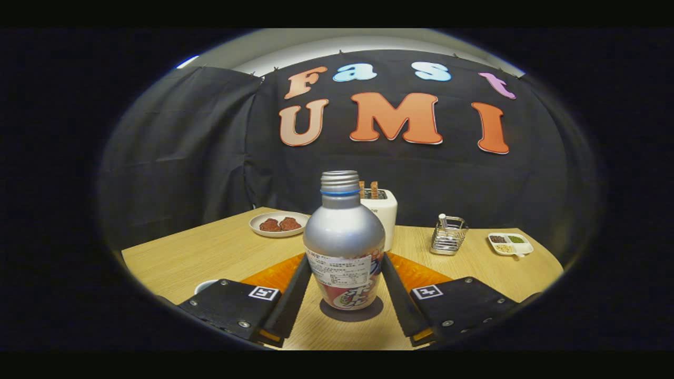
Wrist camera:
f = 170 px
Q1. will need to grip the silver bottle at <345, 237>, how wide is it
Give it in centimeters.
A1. 5.9 centimeters

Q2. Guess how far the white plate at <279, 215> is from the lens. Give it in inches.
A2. 22.7 inches

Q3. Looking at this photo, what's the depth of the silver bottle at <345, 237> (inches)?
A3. 4.2 inches

